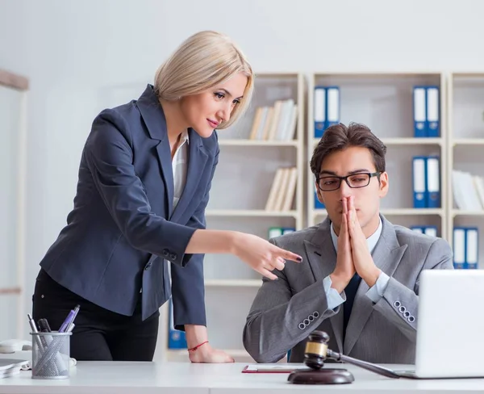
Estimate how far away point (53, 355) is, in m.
3.657
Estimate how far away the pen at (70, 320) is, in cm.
383.1
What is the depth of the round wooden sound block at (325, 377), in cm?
336.8
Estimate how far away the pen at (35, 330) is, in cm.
370.5
